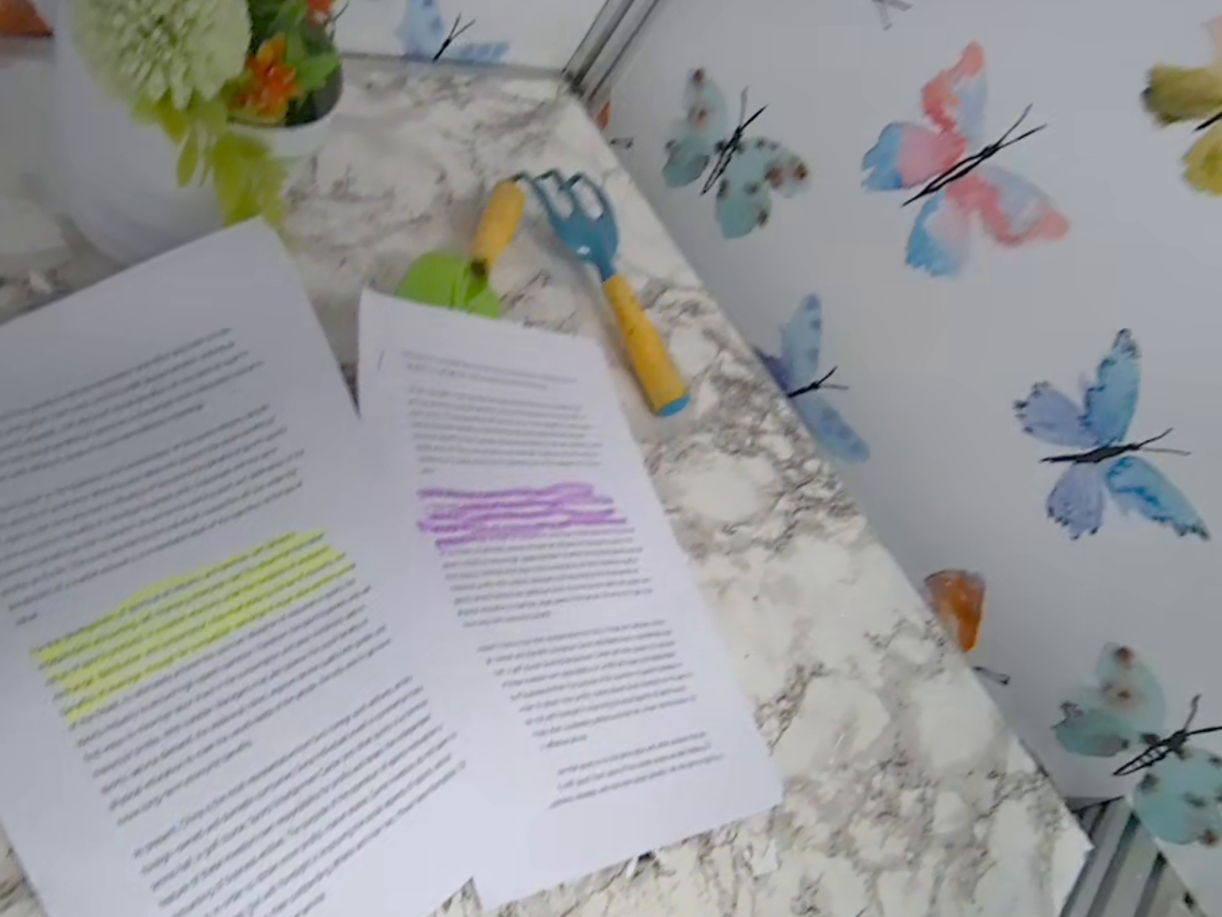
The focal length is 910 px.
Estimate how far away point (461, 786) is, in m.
0.414
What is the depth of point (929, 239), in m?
0.714
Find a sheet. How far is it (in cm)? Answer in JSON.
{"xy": [493, 416], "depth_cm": 54.8}
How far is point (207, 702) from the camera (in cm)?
37.5
